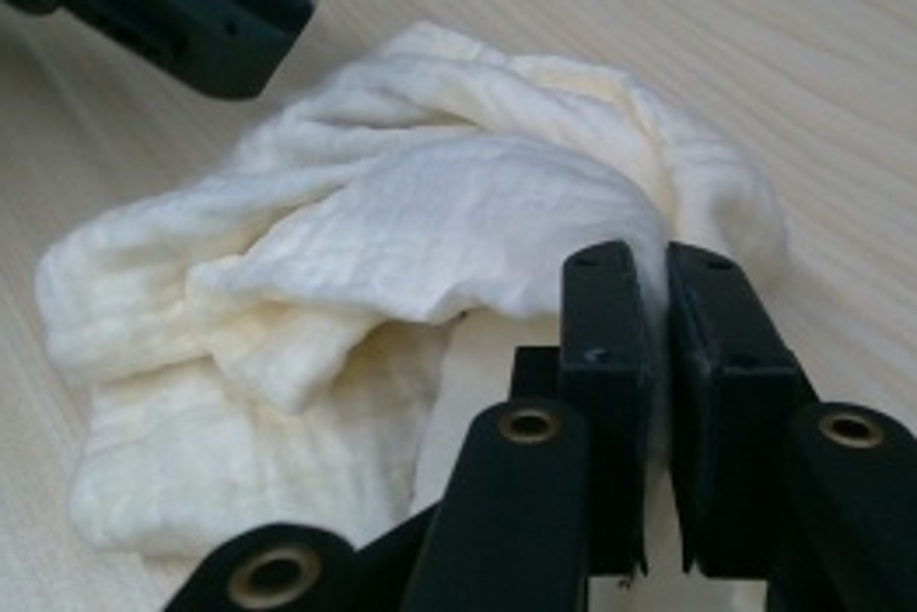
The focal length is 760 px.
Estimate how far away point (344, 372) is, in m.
0.162
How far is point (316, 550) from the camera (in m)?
0.057
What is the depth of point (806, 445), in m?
0.066
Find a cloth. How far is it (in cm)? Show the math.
Location: (295, 309)
Opposite edges: (79, 472), (678, 110)
Span in the image = √((678 − 79)² + (472 − 110)²) = 700 px
Real span ≈ 14.1 cm
Distance from the camera = focal length × real span ÷ span in the image = 760 × 14.1 ÷ 700 = 15.3 cm
